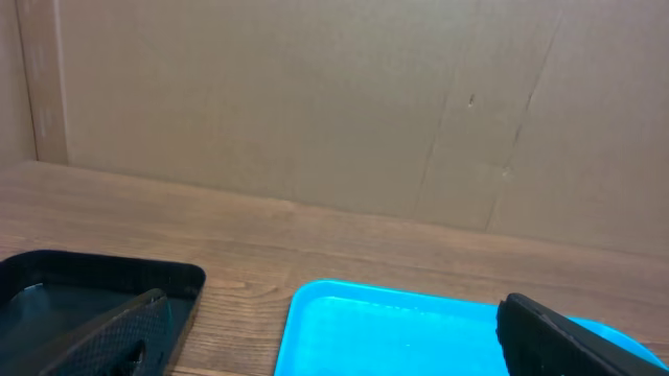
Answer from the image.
1. need to line the fingers up with the narrow black tray at column 66, row 288, which way, left or right?
Should be left.
